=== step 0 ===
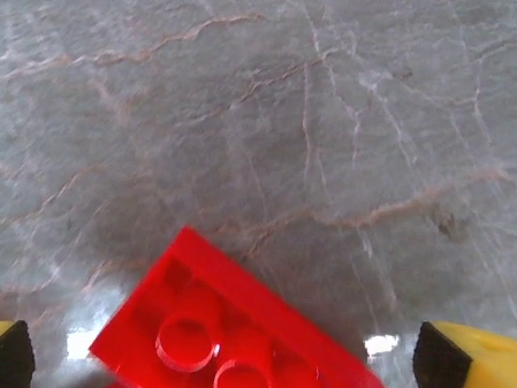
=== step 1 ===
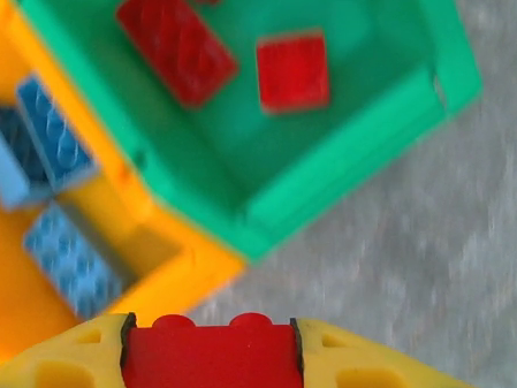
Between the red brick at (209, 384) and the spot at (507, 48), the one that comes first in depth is the red brick at (209, 384).
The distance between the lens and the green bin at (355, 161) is 18.8 centimetres.
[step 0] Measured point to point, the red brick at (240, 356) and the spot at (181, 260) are 2.5 centimetres apart.
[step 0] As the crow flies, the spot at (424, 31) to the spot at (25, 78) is 9.9 centimetres.
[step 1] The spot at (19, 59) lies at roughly 23.8 centimetres from the camera.
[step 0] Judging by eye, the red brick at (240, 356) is 9.9 centimetres from the camera.
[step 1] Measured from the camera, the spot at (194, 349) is 7.3 centimetres away.
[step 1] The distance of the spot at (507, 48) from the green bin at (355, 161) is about 9.0 centimetres.
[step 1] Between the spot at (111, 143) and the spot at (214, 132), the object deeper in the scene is the spot at (214, 132).
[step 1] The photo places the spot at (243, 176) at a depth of 23.5 centimetres.
